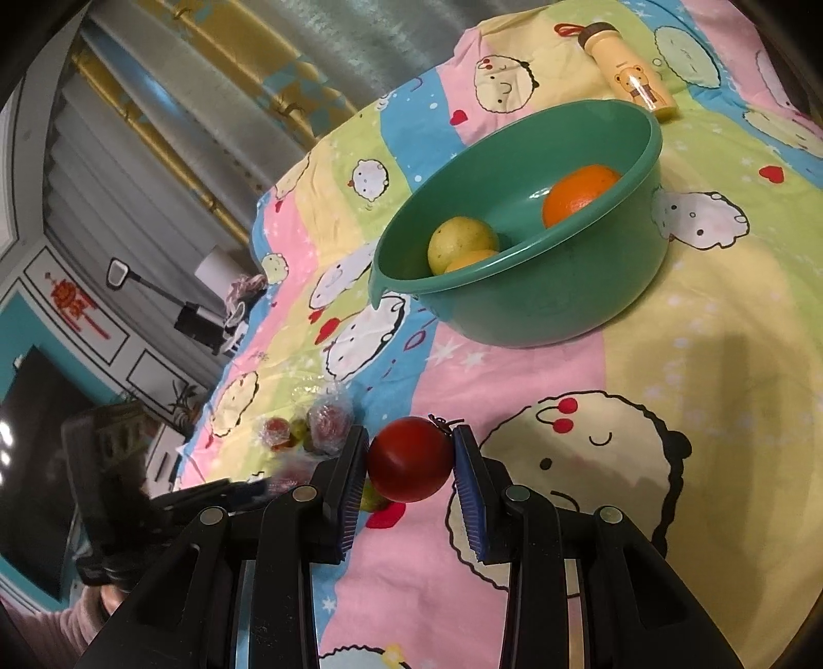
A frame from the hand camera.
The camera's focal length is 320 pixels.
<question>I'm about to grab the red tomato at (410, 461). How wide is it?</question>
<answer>Somewhere near 31 mm.</answer>
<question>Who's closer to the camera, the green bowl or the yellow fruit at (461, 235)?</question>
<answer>The green bowl.</answer>
